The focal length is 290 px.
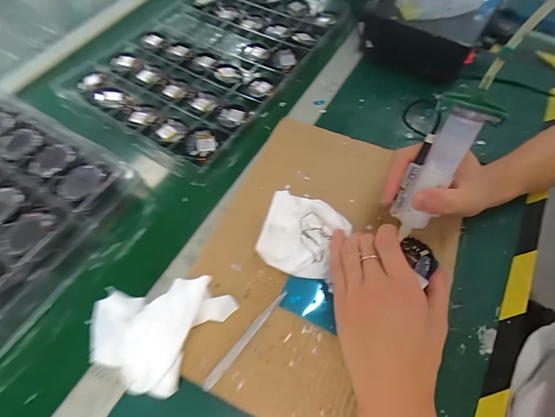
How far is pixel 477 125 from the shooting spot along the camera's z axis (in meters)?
0.227

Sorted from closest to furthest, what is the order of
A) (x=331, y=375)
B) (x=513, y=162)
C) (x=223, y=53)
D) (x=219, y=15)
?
1. (x=331, y=375)
2. (x=513, y=162)
3. (x=223, y=53)
4. (x=219, y=15)

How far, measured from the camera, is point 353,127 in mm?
418

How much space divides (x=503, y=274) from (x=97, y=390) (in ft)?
1.379

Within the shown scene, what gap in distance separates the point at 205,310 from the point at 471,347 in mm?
258

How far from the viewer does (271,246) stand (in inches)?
11.99

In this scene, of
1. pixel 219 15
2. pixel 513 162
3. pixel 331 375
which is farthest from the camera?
pixel 219 15

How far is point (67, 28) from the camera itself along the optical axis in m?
0.554

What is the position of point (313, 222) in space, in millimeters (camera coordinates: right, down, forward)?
(39, 15, 307)

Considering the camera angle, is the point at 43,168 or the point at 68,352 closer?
the point at 43,168

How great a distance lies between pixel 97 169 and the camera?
33.2 cm

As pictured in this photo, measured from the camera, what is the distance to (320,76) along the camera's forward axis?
435 mm

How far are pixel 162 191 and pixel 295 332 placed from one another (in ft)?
0.809

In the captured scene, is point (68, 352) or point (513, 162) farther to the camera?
point (68, 352)

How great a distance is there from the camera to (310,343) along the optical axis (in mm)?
271

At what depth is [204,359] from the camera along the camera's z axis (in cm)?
26.2

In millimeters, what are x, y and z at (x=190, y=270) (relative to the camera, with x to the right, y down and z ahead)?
(-95, 68, 312)

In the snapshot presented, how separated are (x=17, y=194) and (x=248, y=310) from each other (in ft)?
0.953

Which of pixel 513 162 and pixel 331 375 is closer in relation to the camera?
pixel 331 375

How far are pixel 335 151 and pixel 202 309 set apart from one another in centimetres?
24.0

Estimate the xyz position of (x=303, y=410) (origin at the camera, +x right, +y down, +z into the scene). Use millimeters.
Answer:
(22, 174, 248)

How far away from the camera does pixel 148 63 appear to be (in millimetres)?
477

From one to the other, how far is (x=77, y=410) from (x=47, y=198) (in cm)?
21.8
